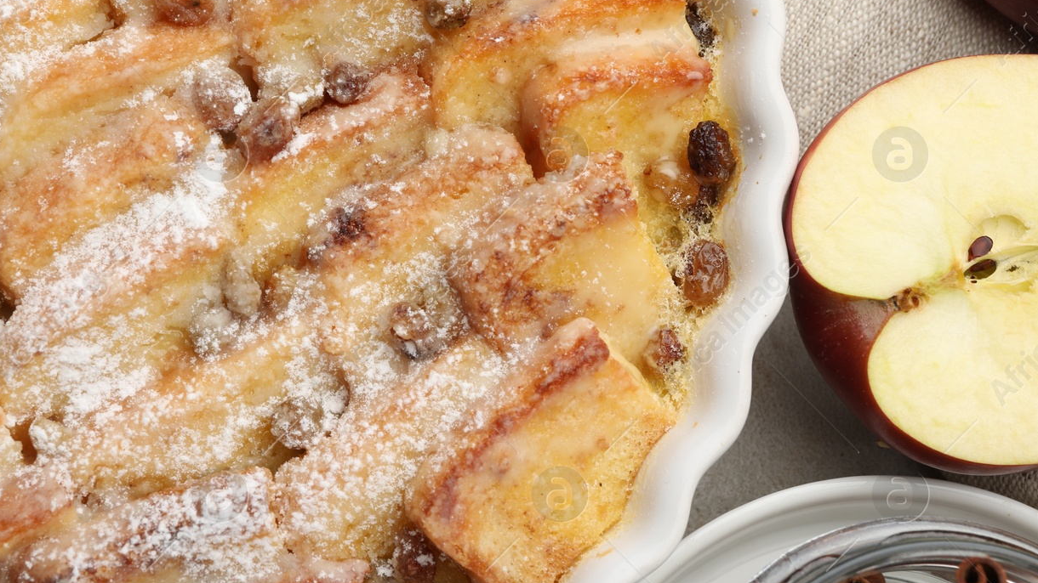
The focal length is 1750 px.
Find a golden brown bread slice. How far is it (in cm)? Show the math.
Pixel: (190, 261)
Edge pixels: (2, 395), (426, 93)
Apparent size = sqrt((426 - 2)^2 + (395 - 93)^2) = 521 px
Physical size ≈ 9.1 cm
Depth = focal length * physical size / apparent size = 1750 * 9.1 / 521 = 30.6 cm
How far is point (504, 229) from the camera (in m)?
0.305
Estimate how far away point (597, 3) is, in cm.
31.7
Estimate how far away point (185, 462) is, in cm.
30.3
